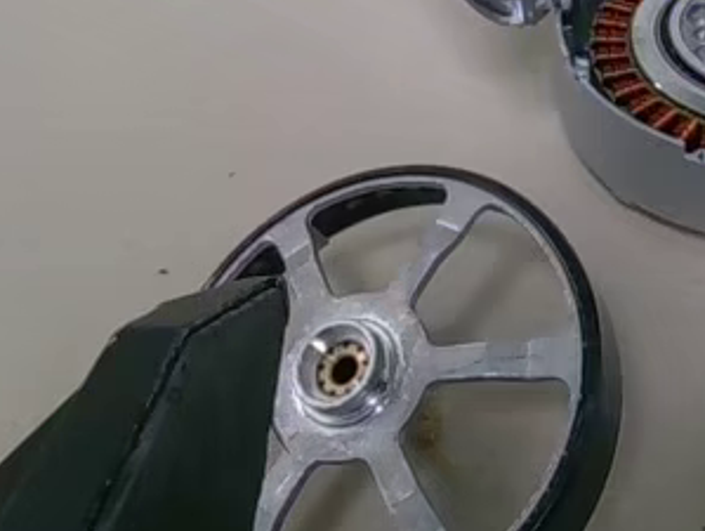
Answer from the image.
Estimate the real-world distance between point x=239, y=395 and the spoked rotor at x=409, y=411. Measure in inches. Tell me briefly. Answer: approx 2.3 inches
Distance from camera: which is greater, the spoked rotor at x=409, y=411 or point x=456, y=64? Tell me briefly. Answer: The farther one is point x=456, y=64.
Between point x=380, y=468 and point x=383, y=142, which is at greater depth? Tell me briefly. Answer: That would be point x=383, y=142.
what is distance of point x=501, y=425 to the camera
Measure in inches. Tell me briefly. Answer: About 6.6 inches from the camera.
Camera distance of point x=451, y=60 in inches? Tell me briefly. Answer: Looks like 8.9 inches.
